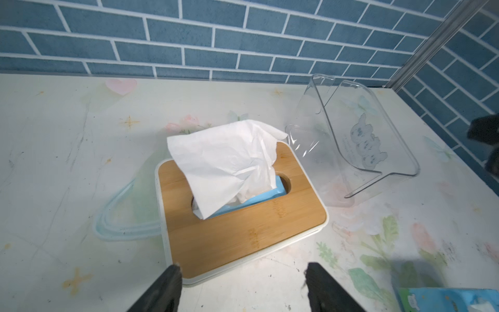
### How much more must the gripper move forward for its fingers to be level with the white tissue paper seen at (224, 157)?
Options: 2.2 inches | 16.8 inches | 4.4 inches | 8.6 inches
2.2 inches

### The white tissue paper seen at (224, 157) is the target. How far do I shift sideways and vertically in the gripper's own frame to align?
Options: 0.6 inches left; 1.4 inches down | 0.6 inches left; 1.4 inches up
0.6 inches left; 1.4 inches up

